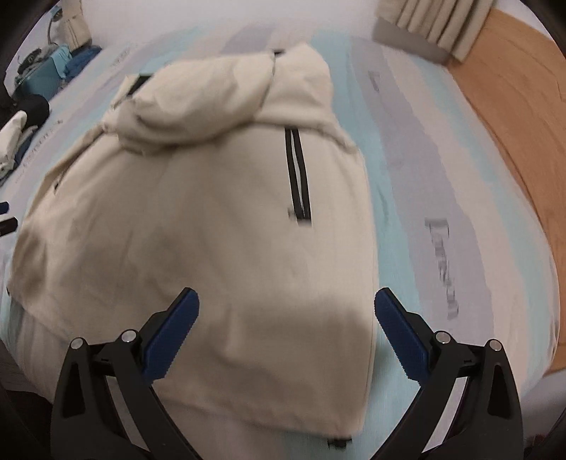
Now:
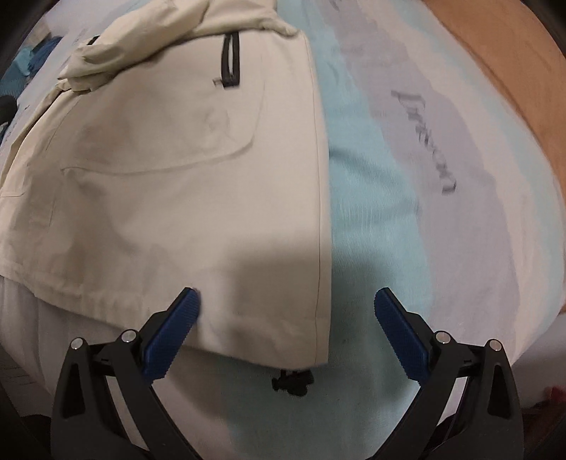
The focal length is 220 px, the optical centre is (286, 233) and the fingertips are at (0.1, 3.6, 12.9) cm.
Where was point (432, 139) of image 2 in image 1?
[449, 272]
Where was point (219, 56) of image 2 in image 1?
[286, 169]
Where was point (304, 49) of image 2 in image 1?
[363, 175]
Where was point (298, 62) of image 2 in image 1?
[359, 193]
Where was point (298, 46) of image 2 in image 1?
[357, 167]
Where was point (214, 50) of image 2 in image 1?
[280, 158]
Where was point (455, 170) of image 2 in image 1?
[460, 296]
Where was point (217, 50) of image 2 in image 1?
[283, 157]
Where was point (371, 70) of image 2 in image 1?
[410, 192]
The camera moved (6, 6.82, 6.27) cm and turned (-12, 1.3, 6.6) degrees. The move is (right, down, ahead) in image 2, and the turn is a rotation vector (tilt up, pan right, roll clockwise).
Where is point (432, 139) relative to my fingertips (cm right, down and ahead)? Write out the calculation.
Match in image 1: (449, 272)
Lens distortion: too large to triangulate
Depth: about 14.8 cm
Right of the camera: about 12.8 cm
Down from the camera: about -8.2 cm
Offset = (right, down, depth) - fingertips = (12.8, -8.2, 14.8) - (0.1, 3.6, 12.9) = (12.7, -11.8, 1.9) cm
If I closed now, would that point be between the fingertips? no
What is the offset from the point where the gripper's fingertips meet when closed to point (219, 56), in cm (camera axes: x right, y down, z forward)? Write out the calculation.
Match in image 1: (286, 169)
Lens distortion: too large to triangulate
Depth: about 14.6 cm
Right of the camera: about -6.1 cm
Down from the camera: about -16.3 cm
Offset = (right, down, depth) - fingertips = (-6.1, -16.3, 14.6) - (0.1, 3.6, 12.9) = (-6.2, -19.9, 1.7) cm
If I closed now, would that point be between the fingertips? no
